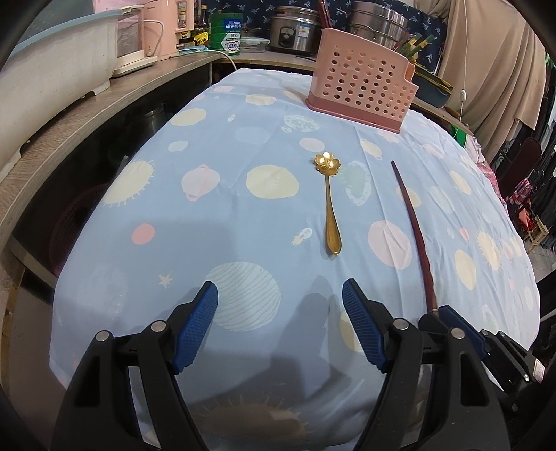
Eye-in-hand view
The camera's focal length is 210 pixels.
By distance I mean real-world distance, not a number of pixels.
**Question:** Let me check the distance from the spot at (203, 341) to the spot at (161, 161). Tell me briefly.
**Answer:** My estimate is 176 mm.

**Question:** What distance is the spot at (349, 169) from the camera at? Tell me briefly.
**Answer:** Roughly 219 mm from the viewpoint.

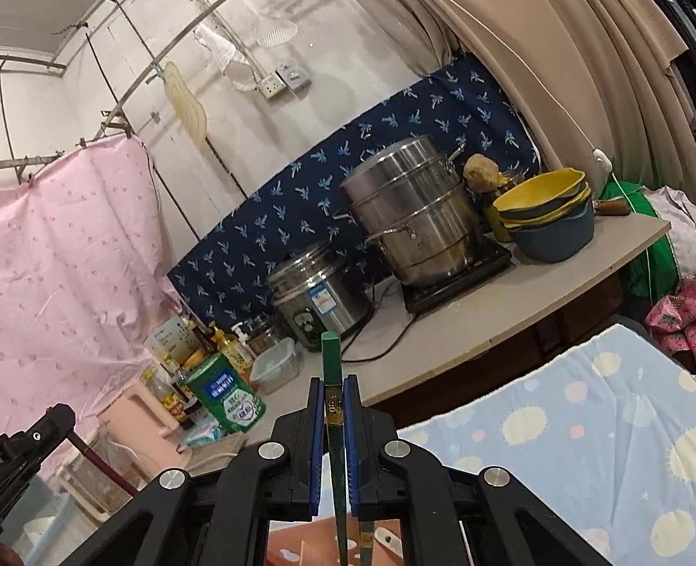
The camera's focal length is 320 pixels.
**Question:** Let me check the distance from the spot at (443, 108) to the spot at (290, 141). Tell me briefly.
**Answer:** My estimate is 563 mm.

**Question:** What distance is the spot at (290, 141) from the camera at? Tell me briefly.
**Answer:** Roughly 1108 mm from the viewpoint.

